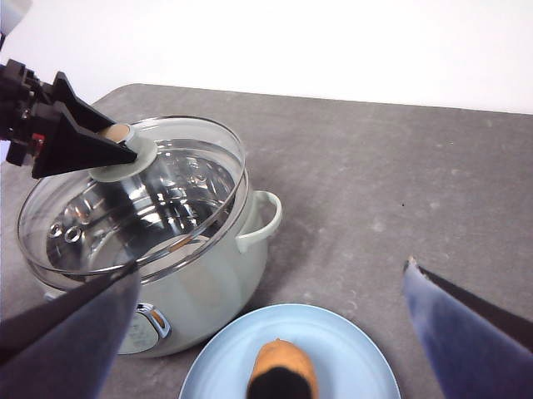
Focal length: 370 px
which way to nudge the arm for the lid located at (84, 226), left or right
Left.
Robot, how far are your fingertips from the plate located at (352, 369)?
0.28 m.
Work out how far the lid located at (84, 226) is from the camera's viewpoint.
0.46 m.
